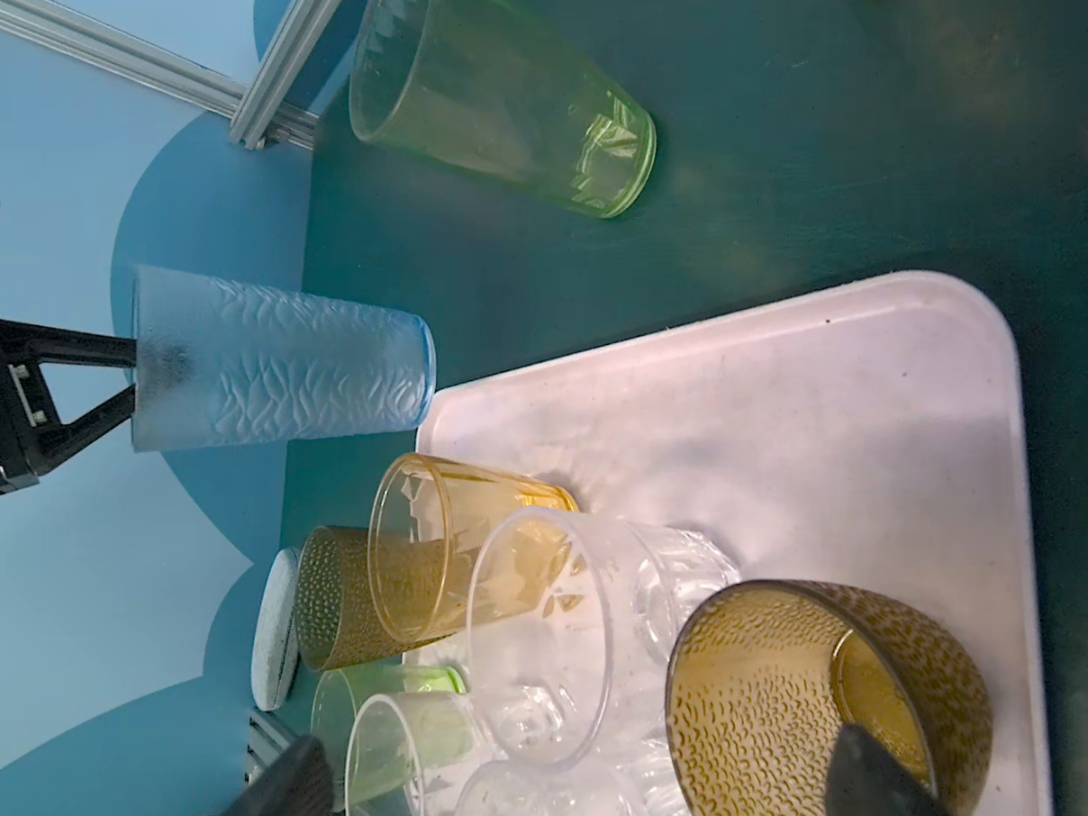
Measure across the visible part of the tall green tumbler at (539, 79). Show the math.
Actual size ≈ 14.3 cm
Edge pixels: (363, 22), (649, 115)
Size in pixels = √((649 − 363)² + (115 − 22)²) = 301 px
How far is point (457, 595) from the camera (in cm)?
26.8
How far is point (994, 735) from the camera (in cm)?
18.4
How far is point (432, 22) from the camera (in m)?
0.230
